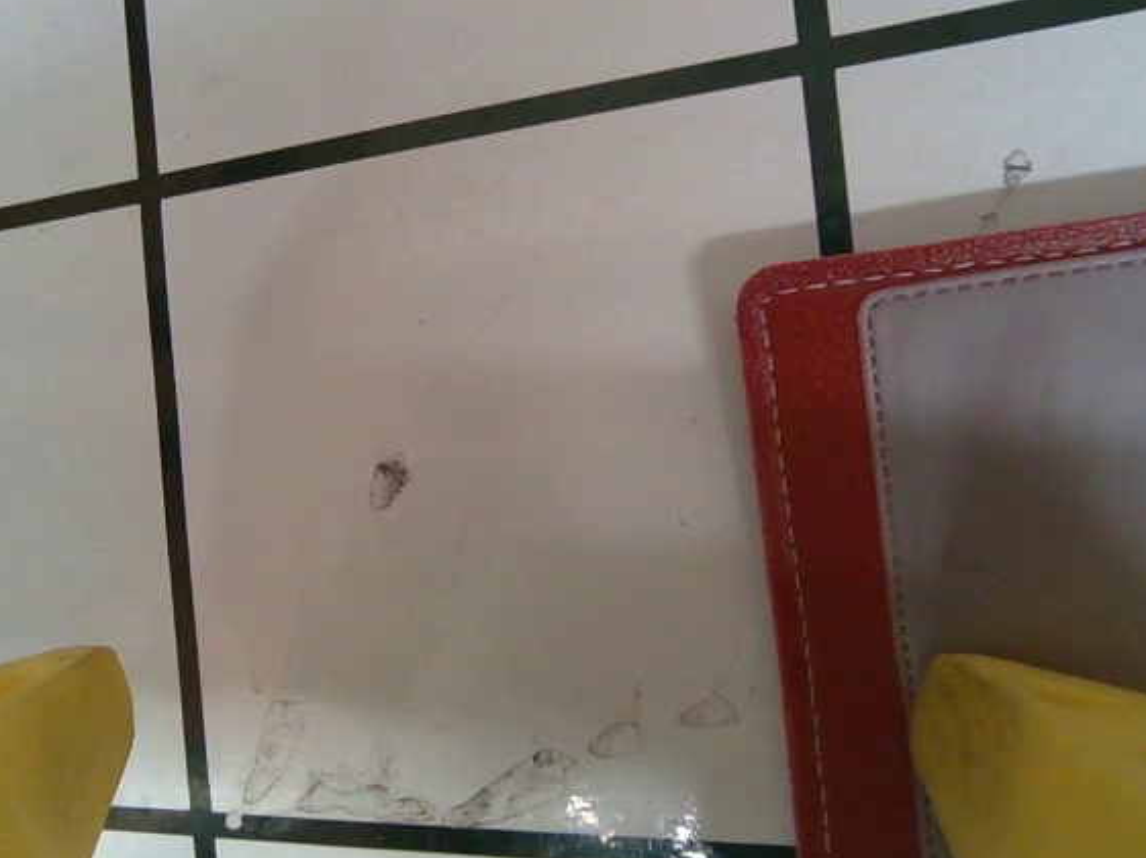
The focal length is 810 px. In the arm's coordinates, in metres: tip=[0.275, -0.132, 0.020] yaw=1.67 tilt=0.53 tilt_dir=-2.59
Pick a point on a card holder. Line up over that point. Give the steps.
Card holder: pixel (807, 515)
Where the gripper would land: (554, 651)
Offset right in the picture ~ 0.032 m
Offset up in the picture ~ 0.021 m
Picture right, in the arm's axes = (cos(yaw), sin(yaw)) = (cos(1.67), sin(1.67)) = (-0.099, 0.995)
Picture up, in the arm's axes = (-sin(yaw), cos(yaw)) = (-0.995, -0.099)
Move = offset right * picture right + offset up * picture up = 0.032 * (-0.099, 0.995) + 0.021 * (-0.995, -0.099) = (-0.024, 0.030) m
Target = tip + move = (0.275, -0.132) + (-0.024, 0.030) = (0.251, -0.102) m
Length of the move = sqrt((-0.024)**2 + 0.030**2) = 0.038 m
Already lined up (within 0.02 m)? 0.038 >= 0.02, so no
